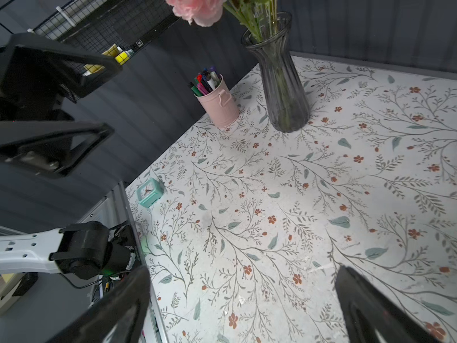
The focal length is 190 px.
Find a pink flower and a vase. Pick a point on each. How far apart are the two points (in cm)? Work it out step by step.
Pink flower: at (204, 11), depth ≈ 20.0 cm
Vase: at (288, 107), depth ≈ 43.2 cm
Gap across the image ≈ 14.0 cm
Depth gap = 43.2 - 20.0 = 23.2 cm
Distance = √(gap across the image² + depth gap²) = √(14.0² + 23.2²) = 27.1 cm
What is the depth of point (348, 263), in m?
0.292
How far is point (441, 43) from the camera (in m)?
0.404
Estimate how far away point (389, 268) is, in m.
0.270
